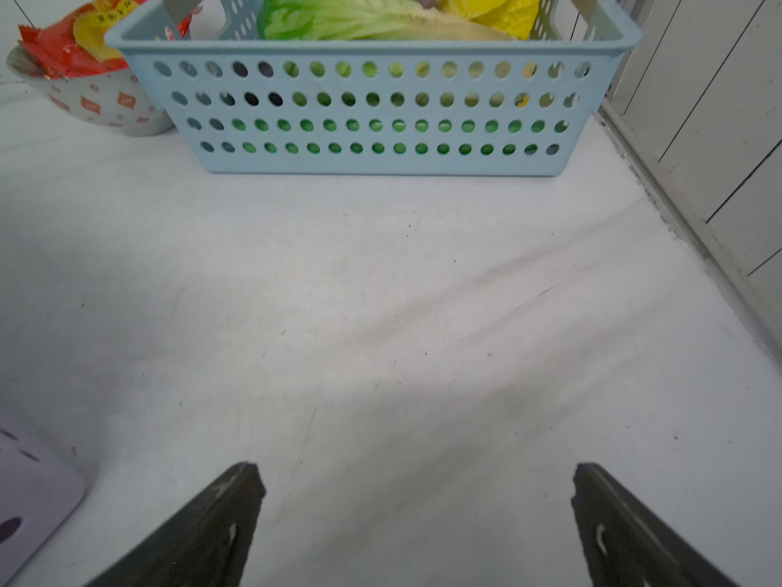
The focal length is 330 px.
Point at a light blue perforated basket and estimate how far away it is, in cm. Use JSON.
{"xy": [376, 109], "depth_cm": 20.2}
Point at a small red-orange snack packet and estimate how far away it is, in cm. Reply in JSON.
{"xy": [76, 45], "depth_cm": 23.9}
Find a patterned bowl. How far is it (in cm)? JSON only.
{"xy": [102, 101], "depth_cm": 22.7}
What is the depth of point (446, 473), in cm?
13.7
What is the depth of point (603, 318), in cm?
17.8
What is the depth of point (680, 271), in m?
0.196
